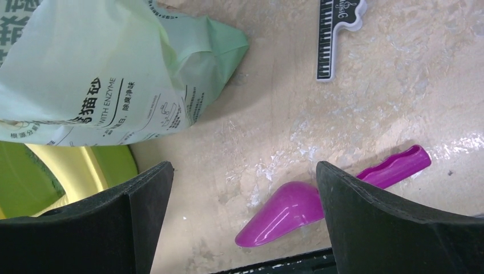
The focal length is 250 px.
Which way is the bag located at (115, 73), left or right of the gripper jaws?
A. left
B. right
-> A
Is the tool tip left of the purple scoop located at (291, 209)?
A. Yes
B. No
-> A
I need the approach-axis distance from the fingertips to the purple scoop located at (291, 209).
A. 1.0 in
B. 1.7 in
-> A
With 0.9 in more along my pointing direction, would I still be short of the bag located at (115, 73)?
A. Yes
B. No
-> A
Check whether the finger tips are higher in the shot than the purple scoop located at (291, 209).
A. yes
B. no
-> A
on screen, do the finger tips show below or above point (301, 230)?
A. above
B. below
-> A
